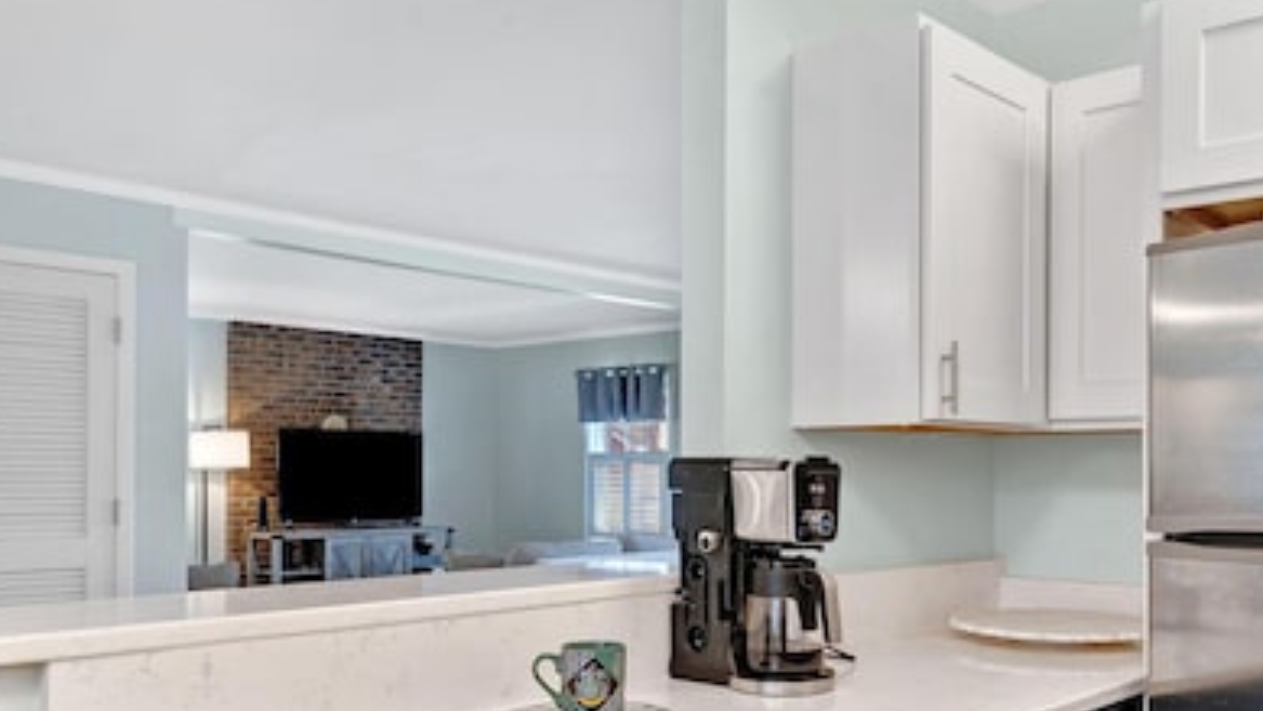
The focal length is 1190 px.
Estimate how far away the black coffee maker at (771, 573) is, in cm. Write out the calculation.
Edges: (759, 459), (759, 689)
True span ≈ 38.5 cm
Span in the image = 689 - 459 = 230 px
Depth = focal length × true span / span in the image = 1190 × 38.5 / 230 = 199.2 cm
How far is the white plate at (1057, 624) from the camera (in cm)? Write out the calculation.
Edges: (950, 627), (1142, 627)
True span ≈ 39.6 cm
Span in the image = 1142 - 950 = 192 px
Depth = focal length × true span / span in the image = 1190 × 39.6 / 192 = 245.4 cm
